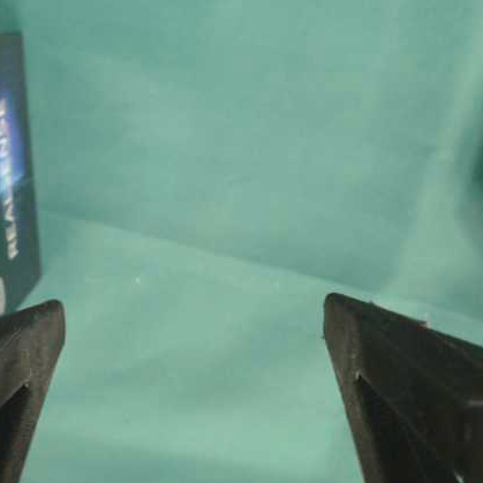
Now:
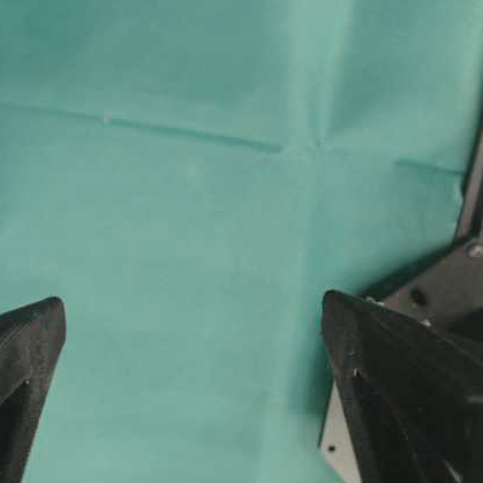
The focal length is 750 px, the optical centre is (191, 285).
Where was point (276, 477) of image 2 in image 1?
[424, 259]
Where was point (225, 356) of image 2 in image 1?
[392, 98]
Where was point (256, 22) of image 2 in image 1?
out of view
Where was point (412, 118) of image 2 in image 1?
out of view
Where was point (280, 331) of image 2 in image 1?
[461, 72]
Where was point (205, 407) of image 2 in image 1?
[359, 161]
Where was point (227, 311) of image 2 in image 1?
[405, 41]
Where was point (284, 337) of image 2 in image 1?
[464, 80]
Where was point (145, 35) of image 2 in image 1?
out of view
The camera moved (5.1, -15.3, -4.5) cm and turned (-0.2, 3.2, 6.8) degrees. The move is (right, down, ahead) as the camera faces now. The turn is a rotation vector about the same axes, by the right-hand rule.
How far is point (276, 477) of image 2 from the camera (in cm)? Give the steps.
Same point in image 1: (424, 259)
Lens distortion: small
Without the rotation = (424, 259) rotated by (0.2, -3.2, -6.8) degrees = (374, 232)
Shift in y = 232 - 477 = -245 px
Pixels from centre = 232 - 285 = -53 px
Depth = (focal length × move down - pixels from centre × move ahead) / shift = (750 × (-15.3) - (-53) × (-4.5)) / (-245) = (-11475 - 238.5) / (-245) = -11713.5 / (-245) = 47.8 cm
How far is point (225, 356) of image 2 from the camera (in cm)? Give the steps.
Same point in image 1: (392, 98)
Lens distortion: small
Without the rotation = (392, 98) rotated by (0.2, -3.2, -6.8) degrees = (325, 78)
Shift in y = 78 - 356 = -278 px
Pixels from centre = 78 - 285 = -207 px
Depth = (focal length × move down - pixels from centre × move ahead) / shift = (750 × (-15.3) - (-207) × (-4.5)) / (-278) = (-11475 - 931.5) / (-278) = -12406.5 / (-278) = 44.6 cm
